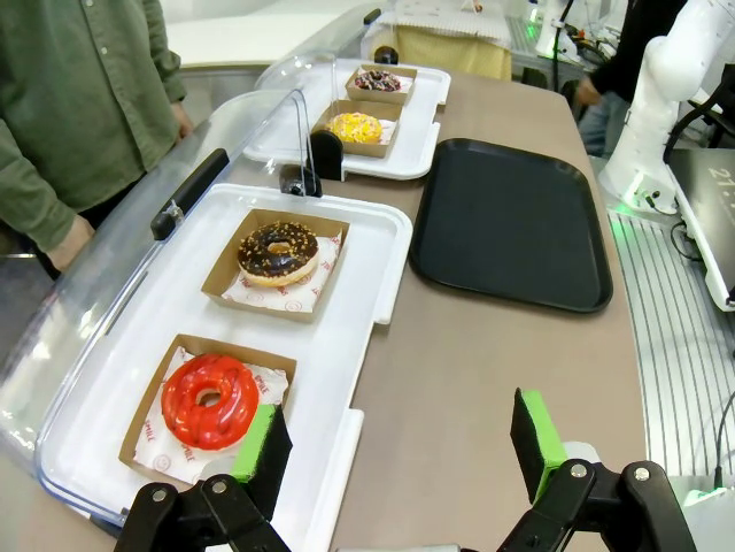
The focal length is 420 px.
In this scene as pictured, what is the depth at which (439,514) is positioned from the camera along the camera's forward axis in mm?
308

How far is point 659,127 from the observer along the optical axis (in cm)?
69.0

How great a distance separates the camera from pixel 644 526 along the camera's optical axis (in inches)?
2.57

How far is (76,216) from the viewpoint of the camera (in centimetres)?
52.7

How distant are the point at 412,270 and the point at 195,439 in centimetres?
30.3

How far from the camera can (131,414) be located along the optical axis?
1.162ft

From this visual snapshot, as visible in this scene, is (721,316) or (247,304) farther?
(721,316)

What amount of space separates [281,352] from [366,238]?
0.185 m

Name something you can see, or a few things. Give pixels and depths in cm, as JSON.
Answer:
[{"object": "paper liner", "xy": [307, 290], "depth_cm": 46.1}]

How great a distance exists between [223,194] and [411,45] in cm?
141.2

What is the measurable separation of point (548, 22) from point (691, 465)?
213.0 centimetres

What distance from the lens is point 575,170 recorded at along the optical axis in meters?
0.641

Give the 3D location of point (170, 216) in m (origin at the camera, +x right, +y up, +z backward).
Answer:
(-0.125, 0.041, -0.242)

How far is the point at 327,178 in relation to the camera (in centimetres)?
61.0

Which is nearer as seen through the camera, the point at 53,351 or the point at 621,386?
the point at 53,351

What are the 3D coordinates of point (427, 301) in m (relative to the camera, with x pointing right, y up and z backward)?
(0.067, -0.022, -0.459)

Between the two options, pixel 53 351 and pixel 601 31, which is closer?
pixel 53 351

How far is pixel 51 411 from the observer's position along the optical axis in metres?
0.170
